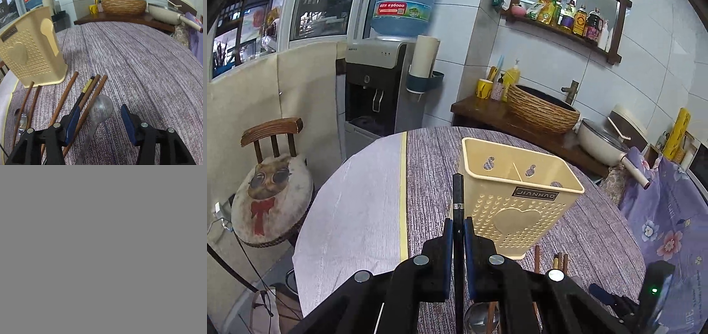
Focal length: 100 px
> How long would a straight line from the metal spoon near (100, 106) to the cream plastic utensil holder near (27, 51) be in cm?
15.6
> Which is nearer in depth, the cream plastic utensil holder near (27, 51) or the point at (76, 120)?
point at (76, 120)
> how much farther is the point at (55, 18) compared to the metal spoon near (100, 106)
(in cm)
42.4
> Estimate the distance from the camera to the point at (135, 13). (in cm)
53.0
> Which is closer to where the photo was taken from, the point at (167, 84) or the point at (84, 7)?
point at (167, 84)
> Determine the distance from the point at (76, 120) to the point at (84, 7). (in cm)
101.5
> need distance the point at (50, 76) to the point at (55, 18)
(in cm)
66.8
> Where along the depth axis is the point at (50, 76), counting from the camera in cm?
17.7
